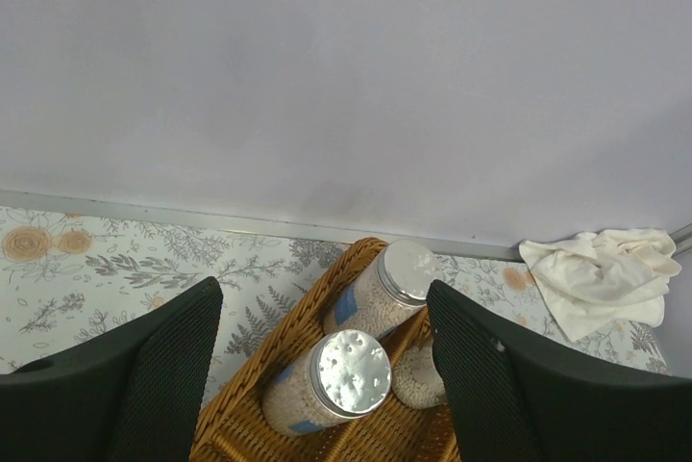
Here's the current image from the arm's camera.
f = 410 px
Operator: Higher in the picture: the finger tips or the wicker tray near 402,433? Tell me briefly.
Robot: In the picture, the finger tips appear higher than the wicker tray near 402,433.
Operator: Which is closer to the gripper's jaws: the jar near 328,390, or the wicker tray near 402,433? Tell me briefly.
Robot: The jar.
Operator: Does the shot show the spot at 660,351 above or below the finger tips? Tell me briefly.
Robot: In the shot, the spot at 660,351 is below the finger tips.
